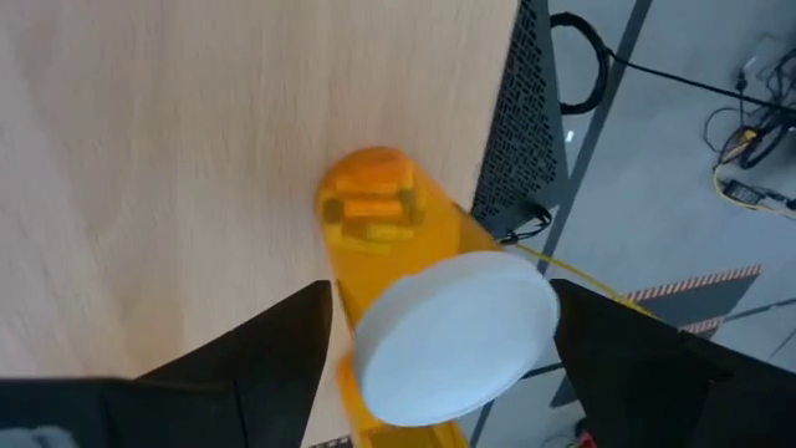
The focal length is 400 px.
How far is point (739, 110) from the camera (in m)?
1.72
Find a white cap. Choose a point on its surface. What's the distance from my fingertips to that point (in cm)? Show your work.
Where the fingertips would meet: pixel (439, 294), depth ≈ 10.9 cm
White cap: pixel (457, 327), depth ≈ 7.5 cm
Ahead = object depth - fingertip depth = 7.5 - 10.9 = -3.4 cm
Right of the fingertips ≈ 0.0 cm
Down from the fingertips ≈ 0.1 cm
Total distance = sqrt(ahead^2 + right^2 + down^2) = sqrt((-3.4)^2 + 0.0^2 + 0.1^2) = 3.4 cm
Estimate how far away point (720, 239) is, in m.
2.28
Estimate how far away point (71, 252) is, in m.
0.10
